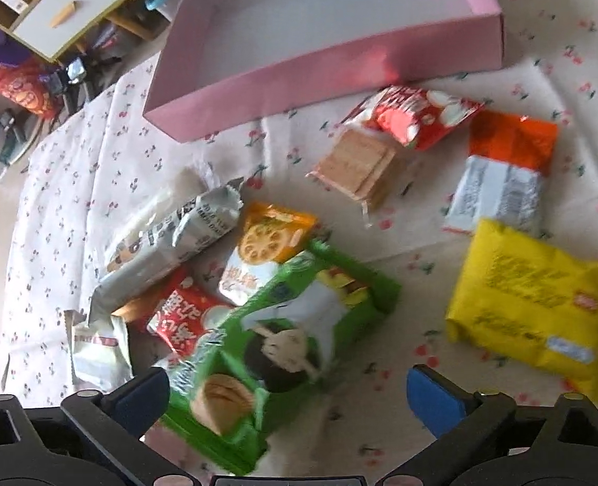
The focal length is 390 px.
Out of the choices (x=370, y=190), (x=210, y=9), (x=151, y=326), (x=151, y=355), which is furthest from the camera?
(x=210, y=9)

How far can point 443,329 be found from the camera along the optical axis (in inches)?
7.09

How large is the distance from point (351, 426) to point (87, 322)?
0.186 m

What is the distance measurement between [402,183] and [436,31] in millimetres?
94

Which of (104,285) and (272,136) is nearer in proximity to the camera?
(104,285)

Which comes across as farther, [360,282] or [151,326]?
[151,326]

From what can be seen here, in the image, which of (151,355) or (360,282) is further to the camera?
(151,355)

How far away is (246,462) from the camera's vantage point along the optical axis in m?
0.145

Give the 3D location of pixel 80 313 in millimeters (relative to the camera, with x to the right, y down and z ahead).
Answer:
(-176, 54, 277)

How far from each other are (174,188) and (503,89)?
23.1cm

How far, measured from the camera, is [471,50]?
0.202m

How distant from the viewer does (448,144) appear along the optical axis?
0.688ft

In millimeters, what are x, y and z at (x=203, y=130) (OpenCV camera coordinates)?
(-73, -88, 289)

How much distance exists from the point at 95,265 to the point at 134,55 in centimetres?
111.1

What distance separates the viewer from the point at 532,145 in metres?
0.178

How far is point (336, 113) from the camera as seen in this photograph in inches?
9.93

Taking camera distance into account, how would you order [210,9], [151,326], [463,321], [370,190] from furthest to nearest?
[210,9]
[151,326]
[370,190]
[463,321]

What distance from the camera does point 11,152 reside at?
139.7cm

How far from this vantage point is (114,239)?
0.920 ft

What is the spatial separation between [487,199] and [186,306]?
17.7cm

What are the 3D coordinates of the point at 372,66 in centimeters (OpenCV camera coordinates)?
(4.5, -10.9, 22.0)

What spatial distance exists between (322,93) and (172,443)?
0.240 m

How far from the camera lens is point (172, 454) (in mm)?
204
